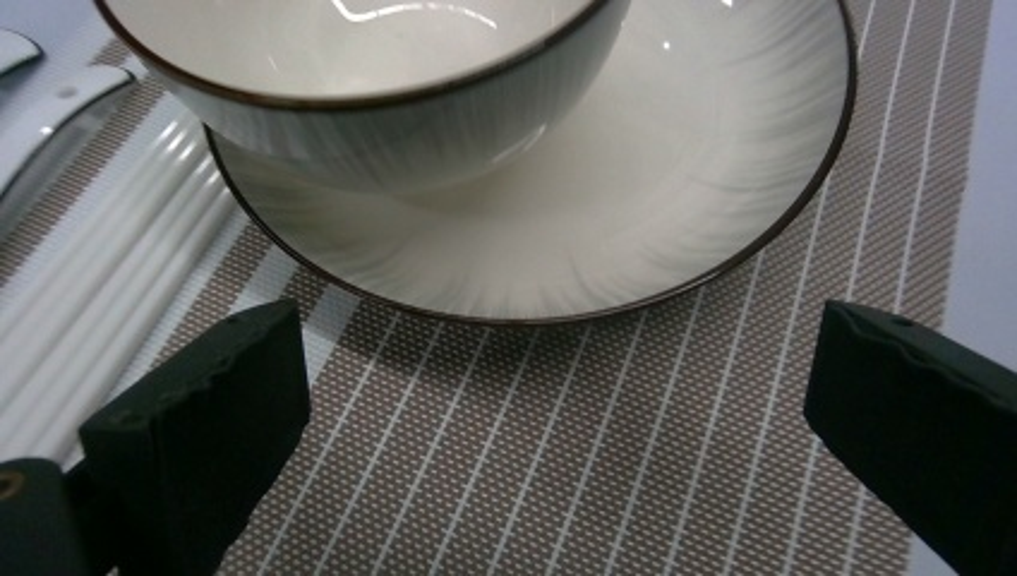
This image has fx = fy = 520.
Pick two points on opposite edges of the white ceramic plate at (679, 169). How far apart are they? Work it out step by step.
Physical size ≈ 14.3 cm
Edge pixels: (299, 257), (851, 88)
Size in pixels = √((851 − 299)² + (257 − 88)²) = 577 px
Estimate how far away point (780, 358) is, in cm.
14.0
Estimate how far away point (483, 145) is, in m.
0.102
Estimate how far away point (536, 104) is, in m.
0.099
